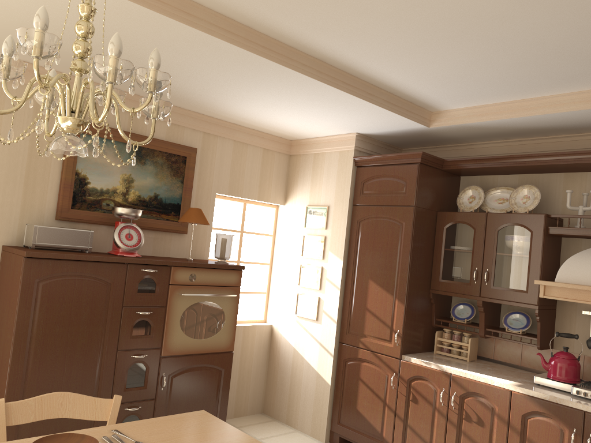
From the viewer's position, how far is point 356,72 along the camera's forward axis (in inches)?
120

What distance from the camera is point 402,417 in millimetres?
3616

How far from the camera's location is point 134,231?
345cm

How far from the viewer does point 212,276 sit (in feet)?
12.0

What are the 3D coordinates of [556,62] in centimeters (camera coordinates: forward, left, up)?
(260, -133, 81)

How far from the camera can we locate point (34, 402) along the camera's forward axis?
2.00 metres

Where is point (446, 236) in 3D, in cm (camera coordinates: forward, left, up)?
(386, -114, -12)

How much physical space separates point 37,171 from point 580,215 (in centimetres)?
348

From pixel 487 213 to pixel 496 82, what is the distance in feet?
3.35

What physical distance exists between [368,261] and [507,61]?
1842 mm

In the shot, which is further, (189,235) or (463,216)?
(189,235)

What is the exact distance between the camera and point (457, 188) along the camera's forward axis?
4.14 meters

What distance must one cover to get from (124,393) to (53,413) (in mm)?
1259

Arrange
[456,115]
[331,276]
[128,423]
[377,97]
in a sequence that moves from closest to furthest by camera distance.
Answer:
1. [128,423]
2. [377,97]
3. [456,115]
4. [331,276]

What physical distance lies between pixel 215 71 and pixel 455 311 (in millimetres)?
2481

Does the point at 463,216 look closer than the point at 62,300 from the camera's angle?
No

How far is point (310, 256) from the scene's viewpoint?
4.42 metres

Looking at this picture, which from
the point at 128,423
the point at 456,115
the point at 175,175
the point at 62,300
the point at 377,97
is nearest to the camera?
the point at 128,423

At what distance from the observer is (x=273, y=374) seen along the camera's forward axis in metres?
4.60

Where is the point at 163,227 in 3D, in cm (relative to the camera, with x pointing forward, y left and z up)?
(387, 100, -5)

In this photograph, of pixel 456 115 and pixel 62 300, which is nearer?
pixel 62 300

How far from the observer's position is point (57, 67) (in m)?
3.25

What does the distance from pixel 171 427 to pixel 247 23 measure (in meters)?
1.88
